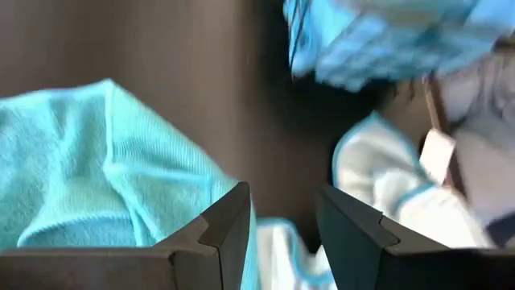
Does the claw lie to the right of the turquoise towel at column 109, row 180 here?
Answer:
Yep
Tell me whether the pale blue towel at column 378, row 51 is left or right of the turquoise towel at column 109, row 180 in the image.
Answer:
right
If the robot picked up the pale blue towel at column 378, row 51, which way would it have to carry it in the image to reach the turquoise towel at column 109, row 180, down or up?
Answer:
down
